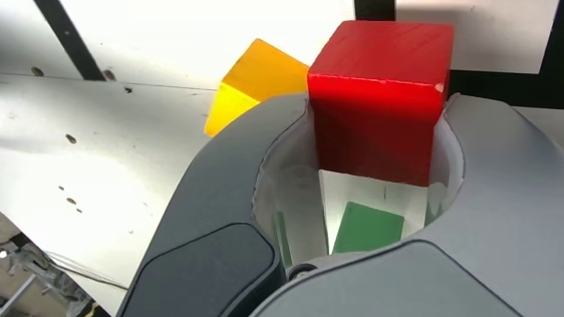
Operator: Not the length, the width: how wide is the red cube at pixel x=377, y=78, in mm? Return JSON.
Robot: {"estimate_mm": 37}
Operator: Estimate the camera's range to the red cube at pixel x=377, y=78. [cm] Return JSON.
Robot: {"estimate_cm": 10}
